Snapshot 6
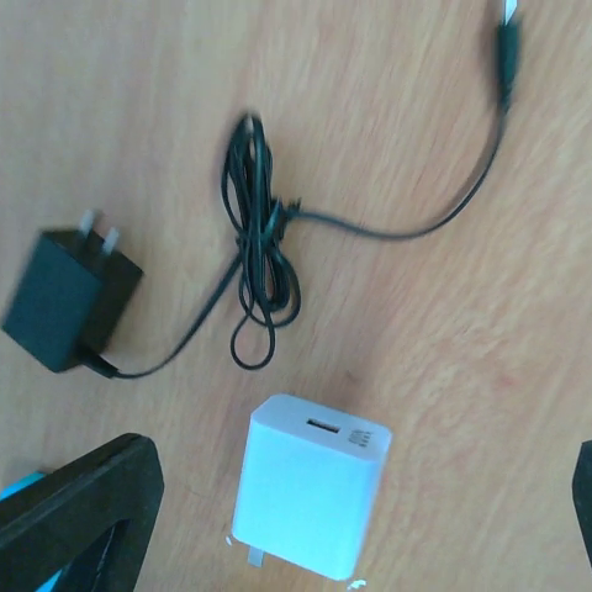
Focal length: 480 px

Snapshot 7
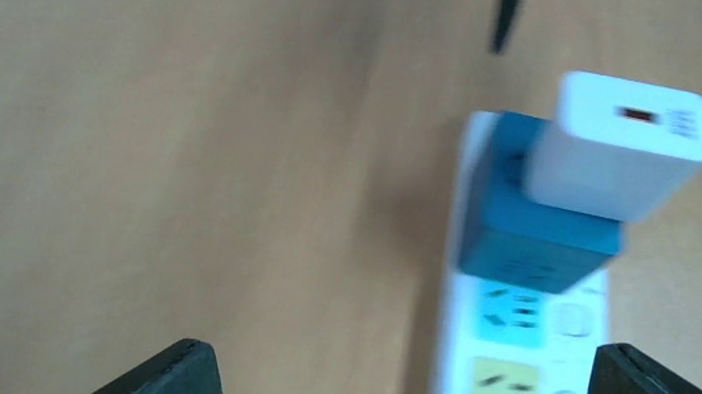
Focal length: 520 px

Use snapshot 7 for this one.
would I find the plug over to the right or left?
Right
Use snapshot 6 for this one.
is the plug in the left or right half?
Left
